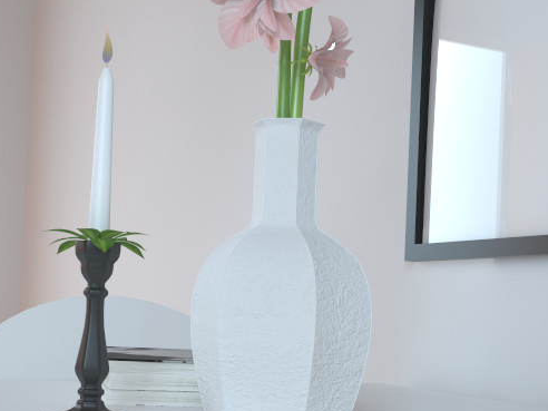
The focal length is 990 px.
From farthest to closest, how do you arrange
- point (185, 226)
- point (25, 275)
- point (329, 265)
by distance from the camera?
point (25, 275) → point (185, 226) → point (329, 265)

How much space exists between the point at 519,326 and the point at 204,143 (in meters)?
0.99

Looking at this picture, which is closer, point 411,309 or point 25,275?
point 411,309

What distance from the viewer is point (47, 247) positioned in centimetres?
302

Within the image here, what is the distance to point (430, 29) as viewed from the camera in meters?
1.31

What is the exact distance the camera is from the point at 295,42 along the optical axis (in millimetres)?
819

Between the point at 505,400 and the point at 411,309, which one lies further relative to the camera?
the point at 411,309

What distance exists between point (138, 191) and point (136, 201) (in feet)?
0.09

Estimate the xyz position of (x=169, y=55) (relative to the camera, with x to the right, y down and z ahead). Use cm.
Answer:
(-23, -33, 219)

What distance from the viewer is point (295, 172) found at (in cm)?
79

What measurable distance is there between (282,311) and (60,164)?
7.59 feet

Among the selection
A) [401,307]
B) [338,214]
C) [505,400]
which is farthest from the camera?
[338,214]

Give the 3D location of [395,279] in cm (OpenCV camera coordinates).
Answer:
(16, 10, 134)

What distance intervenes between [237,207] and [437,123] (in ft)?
2.00

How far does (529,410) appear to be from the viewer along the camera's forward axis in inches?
38.9

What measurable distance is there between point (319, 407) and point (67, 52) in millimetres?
2401

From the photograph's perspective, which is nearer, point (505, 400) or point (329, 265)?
point (329, 265)

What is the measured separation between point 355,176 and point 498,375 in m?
0.42

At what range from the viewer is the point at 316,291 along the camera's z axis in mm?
734

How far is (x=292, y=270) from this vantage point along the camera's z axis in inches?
29.2

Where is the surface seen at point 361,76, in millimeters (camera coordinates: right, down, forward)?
(126, -187, 1467)

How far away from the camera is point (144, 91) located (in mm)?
2320

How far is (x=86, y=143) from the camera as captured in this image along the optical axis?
2.72 meters
